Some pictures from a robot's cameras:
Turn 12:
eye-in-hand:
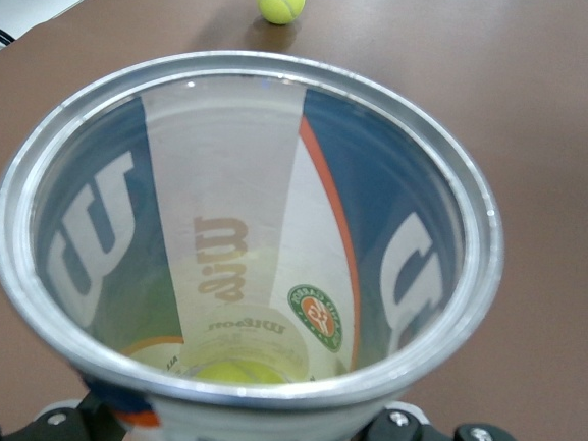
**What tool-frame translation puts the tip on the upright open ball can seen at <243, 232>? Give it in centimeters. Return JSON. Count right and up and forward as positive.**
{"right_cm": 0.1, "up_cm": 6.3, "forward_cm": 0.4}

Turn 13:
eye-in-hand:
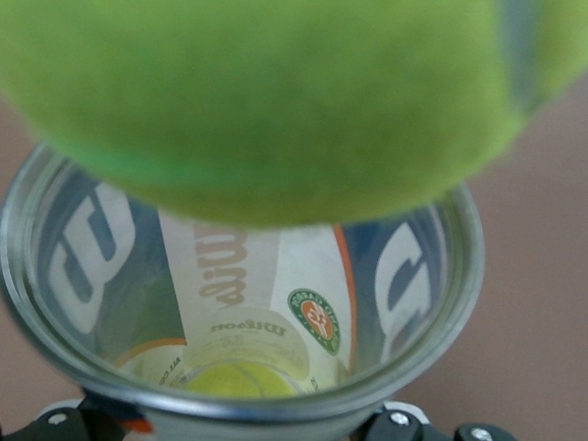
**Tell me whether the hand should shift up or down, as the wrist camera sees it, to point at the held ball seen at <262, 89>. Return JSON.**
{"answer": "up"}

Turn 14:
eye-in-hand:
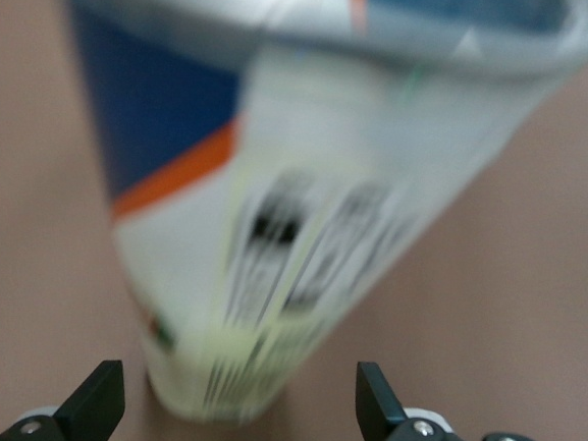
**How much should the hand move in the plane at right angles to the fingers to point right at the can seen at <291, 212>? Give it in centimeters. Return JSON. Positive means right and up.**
{"right_cm": 1.6, "up_cm": 7.4}

